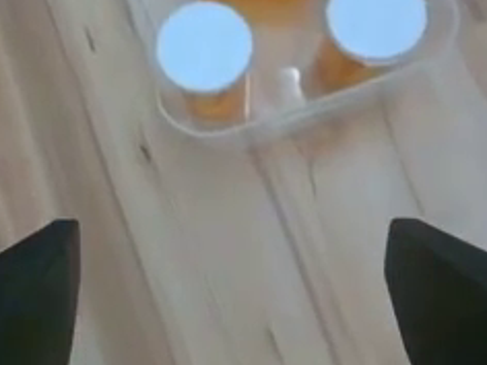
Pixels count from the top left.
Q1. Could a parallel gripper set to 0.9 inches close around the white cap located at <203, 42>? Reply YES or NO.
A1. NO

